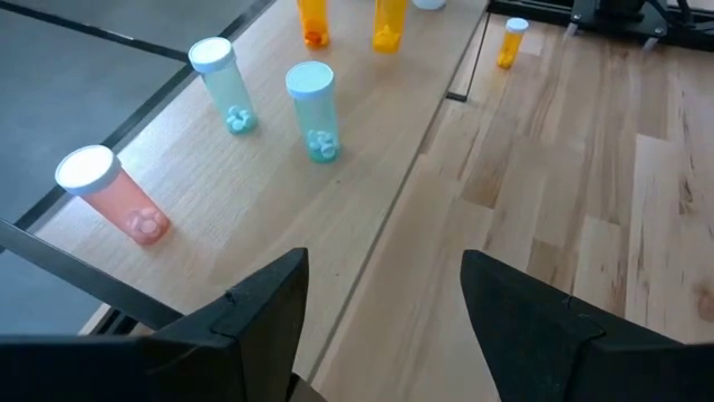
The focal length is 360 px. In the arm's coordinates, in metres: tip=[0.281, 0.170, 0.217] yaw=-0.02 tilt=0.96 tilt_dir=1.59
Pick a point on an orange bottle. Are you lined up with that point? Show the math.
Orange bottle: at (316, 40)
Where the gripper would land if it went straight down: (390, 388)
Error right in the image ≈ -0.051 m
Error up in the image ≈ 0.246 m
Image right, in the arm's axes = (cos(yaw), sin(yaw)) = (cos(-0.02), sin(-0.02)) = (1.000, -0.020)
Image up, in the arm's axes = (-sin(yaw), cos(yaw)) = (0.020, 1.000)
Move = error right · image right + error up · image up = -0.051 · (1.000, -0.020) + 0.246 · (0.020, 1.000) = (-0.046, 0.247) m
Goal = tip + move = (0.281, 0.170) + (-0.046, 0.247) = (0.235, 0.417) m
Length of the move = √((-0.046)² + 0.247²) = 0.251 m
Lined up (within 0.02 m)? 0.251 ≥ 0.02, so no
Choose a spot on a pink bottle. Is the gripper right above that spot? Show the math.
Pink bottle: at (90, 174)
Where the gripper would land if it went straight down: (390, 388)
Error right in the image ≈ -0.135 m
Error up in the image ≈ 0.058 m
Image right, in the arm's axes = (cos(yaw), sin(yaw)) = (cos(-0.02), sin(-0.02)) = (1.000, -0.020)
Image up, in the arm's axes = (-sin(yaw), cos(yaw)) = (0.020, 1.000)
Move = error right · image right + error up · image up = -0.135 · (1.000, -0.020) + 0.058 · (0.020, 1.000) = (-0.134, 0.061) m
Goal = tip + move = (0.281, 0.170) + (-0.134, 0.061) = (0.147, 0.231) m
Length of the move = √((-0.134)² + 0.061²) = 0.147 m
Lined up (within 0.02 m)? 0.147 ≥ 0.02, so no
